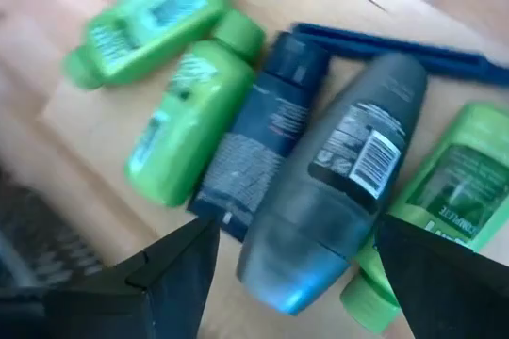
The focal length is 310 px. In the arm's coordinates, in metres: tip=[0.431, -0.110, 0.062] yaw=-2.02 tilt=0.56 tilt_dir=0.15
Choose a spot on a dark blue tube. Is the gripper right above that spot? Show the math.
Dark blue tube: pixel (268, 122)
Going straight down, the gripper lands at: (299, 226)
Error right in the image ≈ -0.018 m
Error up in the image ≈ 0.045 m
Image right, in the arm's axes = (cos(yaw), sin(yaw)) = (cos(-2.02), sin(-2.02)) = (-0.434, -0.901)
Image up, in the arm's axes = (-sin(yaw), cos(yaw)) = (0.901, -0.434)
Move = error right * image right + error up * image up = -0.018 * (-0.434, -0.901) + 0.045 * (0.901, -0.434) = (0.048, -0.003) m
New position = tip + move = (0.431, -0.110) + (0.048, -0.003) = (0.479, -0.113) m
Distance to move = sqrt(0.048^2 + (-0.003)^2) = 0.048 m
Lined up (within 0.02 m)? 0.048 >= 0.02, so no
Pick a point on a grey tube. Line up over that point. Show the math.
Grey tube: pixel (343, 179)
Going straight down, the gripper lands at: (299, 226)
Error right in the image ≈ 0.015 m
Error up in the image ≈ 0.016 m
Image right, in the arm's axes = (cos(yaw), sin(yaw)) = (cos(-2.02), sin(-2.02)) = (-0.434, -0.901)
Image up, in the arm's axes = (-sin(yaw), cos(yaw)) = (0.901, -0.434)
Move = error right * image right + error up * image up = 0.015 * (-0.434, -0.901) + 0.016 * (0.901, -0.434) = (0.008, -0.020) m
New position = tip + move = (0.431, -0.110) + (0.008, -0.020) = (0.439, -0.130) m
Distance to move = sqrt(0.008^2 + (-0.020)^2) = 0.022 m
Already lined up (within 0.02 m)? 0.022 >= 0.02, so no
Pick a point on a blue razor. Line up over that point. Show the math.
Blue razor: pixel (430, 60)
Going straight down, the gripper lands at: (299, 226)
Error right in the image ≈ 0.052 m
Error up in the image ≈ 0.070 m
Image right, in the arm's axes = (cos(yaw), sin(yaw)) = (cos(-2.02), sin(-2.02)) = (-0.434, -0.901)
Image up, in the arm's axes = (-sin(yaw), cos(yaw)) = (0.901, -0.434)
Move = error right * image right + error up * image up = 0.052 * (-0.434, -0.901) + 0.070 * (0.901, -0.434) = (0.041, -0.077) m
New position = tip + move = (0.431, -0.110) + (0.041, -0.077) = (0.472, -0.187) m
Distance to move = sqrt(0.041^2 + (-0.077)^2) = 0.087 m
Already lined up (within 0.02 m)? 0.087 >= 0.02, so no
